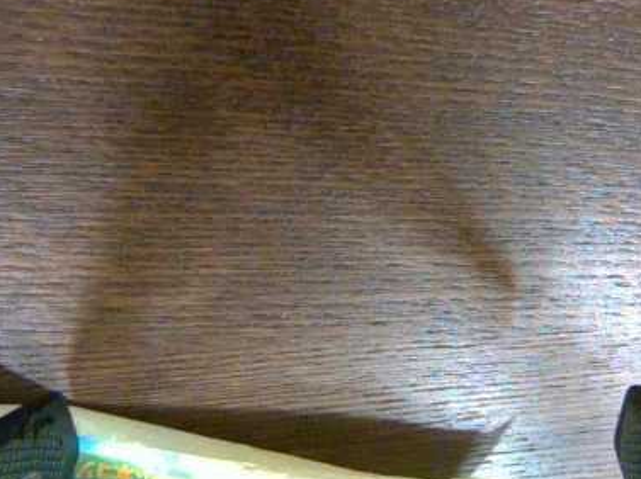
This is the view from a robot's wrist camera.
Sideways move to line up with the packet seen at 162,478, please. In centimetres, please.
left: 3.4 centimetres
